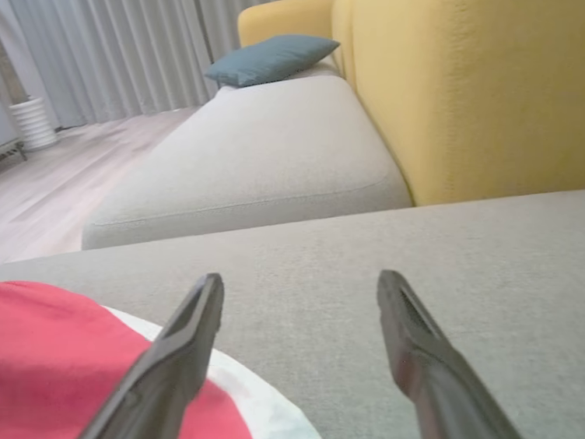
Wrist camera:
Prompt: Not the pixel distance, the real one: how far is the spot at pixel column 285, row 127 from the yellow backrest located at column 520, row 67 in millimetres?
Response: 474

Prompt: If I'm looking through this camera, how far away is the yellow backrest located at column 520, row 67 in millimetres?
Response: 436

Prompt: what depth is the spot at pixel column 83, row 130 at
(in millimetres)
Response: 3590

